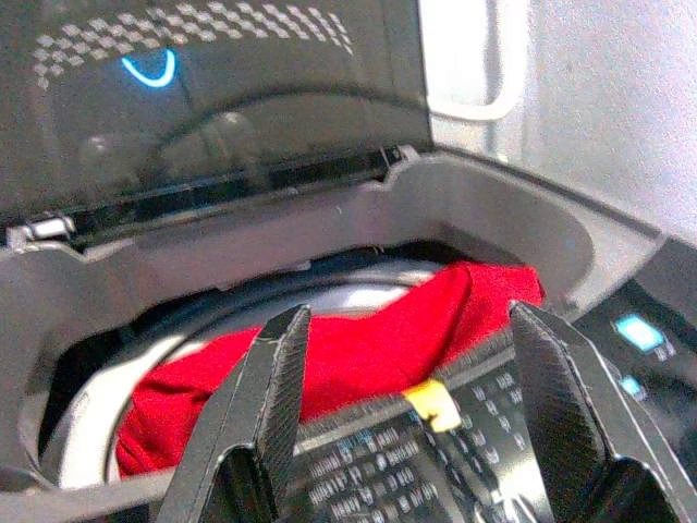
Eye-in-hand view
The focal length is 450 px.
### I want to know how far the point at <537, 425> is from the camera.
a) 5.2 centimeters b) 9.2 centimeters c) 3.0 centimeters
b

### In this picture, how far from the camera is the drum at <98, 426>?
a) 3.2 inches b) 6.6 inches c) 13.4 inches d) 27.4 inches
c

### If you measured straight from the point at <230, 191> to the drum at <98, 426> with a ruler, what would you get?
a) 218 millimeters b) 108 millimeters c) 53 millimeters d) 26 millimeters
a

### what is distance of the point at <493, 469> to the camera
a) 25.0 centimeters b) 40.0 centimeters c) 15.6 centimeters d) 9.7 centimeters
c

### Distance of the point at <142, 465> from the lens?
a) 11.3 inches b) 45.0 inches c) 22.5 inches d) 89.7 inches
a

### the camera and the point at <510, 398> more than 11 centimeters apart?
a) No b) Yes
b

